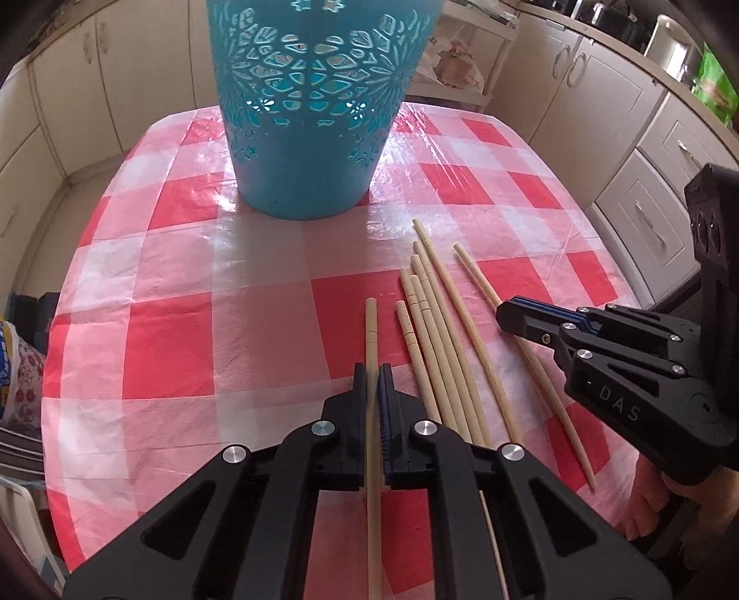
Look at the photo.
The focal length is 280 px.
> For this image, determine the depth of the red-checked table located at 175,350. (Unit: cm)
11.8 cm.
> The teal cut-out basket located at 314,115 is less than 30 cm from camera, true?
Yes.
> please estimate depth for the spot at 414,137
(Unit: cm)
25.7 cm.
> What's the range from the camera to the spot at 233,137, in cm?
12.8 cm.
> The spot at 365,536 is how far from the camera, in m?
0.092 m.
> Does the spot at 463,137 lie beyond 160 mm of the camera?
Yes.
